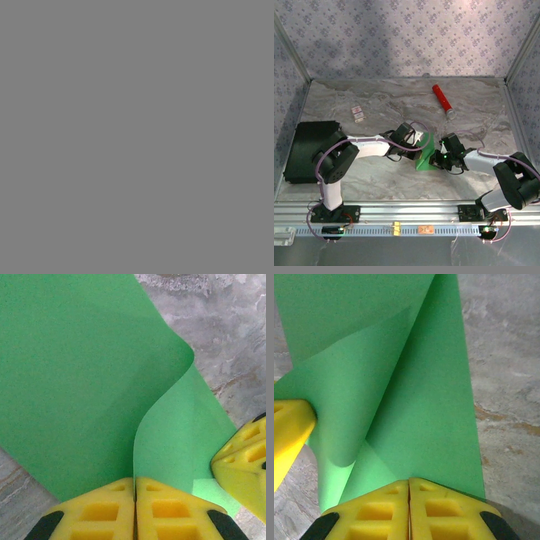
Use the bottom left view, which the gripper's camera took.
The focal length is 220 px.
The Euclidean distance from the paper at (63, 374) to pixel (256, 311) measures 5.6 in.
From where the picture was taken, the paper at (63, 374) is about 3.6 in away.
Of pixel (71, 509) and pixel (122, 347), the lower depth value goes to pixel (71, 509).
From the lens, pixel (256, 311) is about 6.0 in away.
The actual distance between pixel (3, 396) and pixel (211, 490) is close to 4.6 in.
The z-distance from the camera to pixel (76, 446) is 3.7 in.
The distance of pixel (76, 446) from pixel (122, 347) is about 2.0 in.
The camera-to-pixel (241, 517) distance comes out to 5.5 in.
